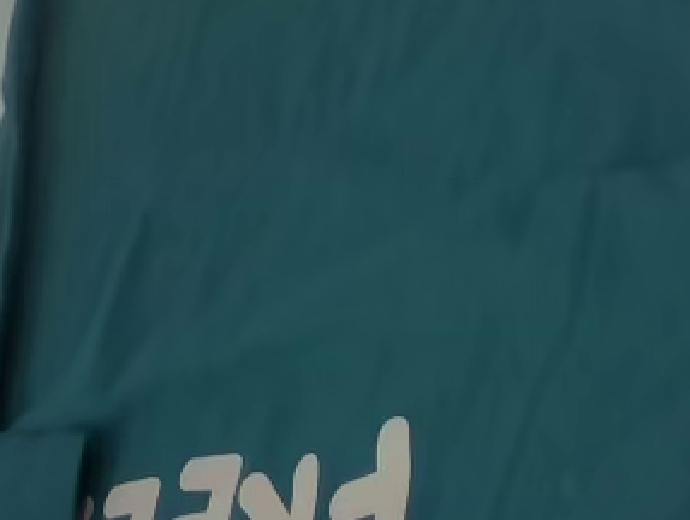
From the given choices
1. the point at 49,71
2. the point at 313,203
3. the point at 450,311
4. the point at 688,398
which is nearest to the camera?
the point at 688,398

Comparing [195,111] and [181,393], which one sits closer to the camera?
[181,393]

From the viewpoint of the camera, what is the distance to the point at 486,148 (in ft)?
1.450

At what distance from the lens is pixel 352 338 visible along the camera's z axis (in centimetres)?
44.3

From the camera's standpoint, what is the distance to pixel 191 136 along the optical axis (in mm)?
585

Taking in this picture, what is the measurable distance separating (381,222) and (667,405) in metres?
0.143

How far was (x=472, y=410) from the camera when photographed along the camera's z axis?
0.390 m

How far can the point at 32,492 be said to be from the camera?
524 mm

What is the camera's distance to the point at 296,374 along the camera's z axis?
0.454m

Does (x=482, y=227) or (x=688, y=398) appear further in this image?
(x=482, y=227)

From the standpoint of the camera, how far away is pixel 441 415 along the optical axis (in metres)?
0.398

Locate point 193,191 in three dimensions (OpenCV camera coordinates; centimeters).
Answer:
(-5.9, -2.7, 56.3)

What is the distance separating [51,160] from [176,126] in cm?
9.8

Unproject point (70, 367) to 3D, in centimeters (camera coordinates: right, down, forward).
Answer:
(-10.7, 4.2, 56.5)

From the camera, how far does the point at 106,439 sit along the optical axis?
0.519m

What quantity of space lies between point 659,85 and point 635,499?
12.2 cm

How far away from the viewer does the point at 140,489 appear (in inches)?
19.27

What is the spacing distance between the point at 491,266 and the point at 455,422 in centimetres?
4.8

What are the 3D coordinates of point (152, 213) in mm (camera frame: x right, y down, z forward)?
(-77, -19, 578)

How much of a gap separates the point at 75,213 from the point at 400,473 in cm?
27.5

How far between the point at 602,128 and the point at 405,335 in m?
0.081

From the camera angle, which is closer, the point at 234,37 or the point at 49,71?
the point at 234,37

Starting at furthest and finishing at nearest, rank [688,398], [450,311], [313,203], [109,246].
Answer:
1. [109,246]
2. [313,203]
3. [450,311]
4. [688,398]
